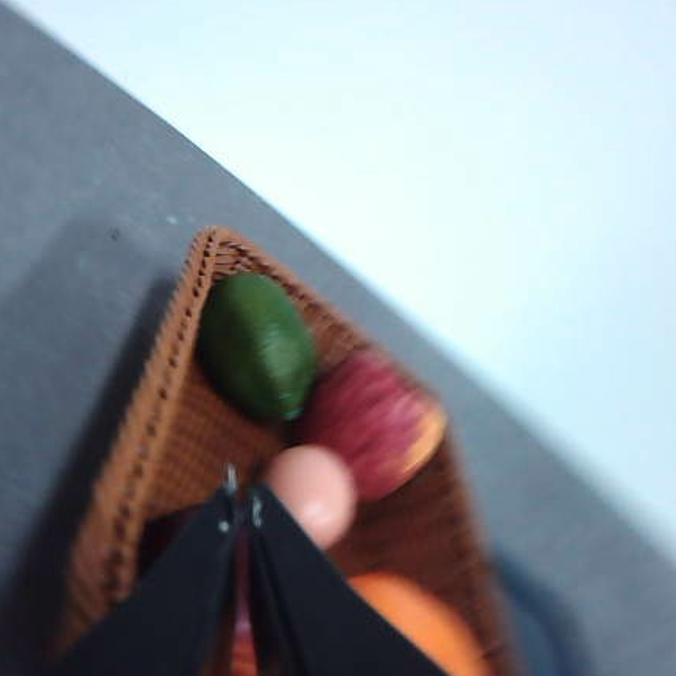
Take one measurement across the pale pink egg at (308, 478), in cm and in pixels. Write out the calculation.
Actual span ≈ 4.4 cm
Edges: (285, 451), (349, 527)
Apparent span = √((349 − 285)² + (527 − 451)²) = 99 px
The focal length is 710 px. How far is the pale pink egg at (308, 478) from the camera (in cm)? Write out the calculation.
Depth = focal length × actual span ÷ apparent span = 710 × 4.4 ÷ 99 = 31.6 cm
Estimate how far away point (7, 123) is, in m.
0.485
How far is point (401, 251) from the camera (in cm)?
75.7
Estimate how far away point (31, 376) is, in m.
0.315
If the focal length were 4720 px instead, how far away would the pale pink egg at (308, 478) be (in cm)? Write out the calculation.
Depth = focal length × actual span ÷ apparent span = 4720 × 4.4 ÷ 99 = 209.8 cm
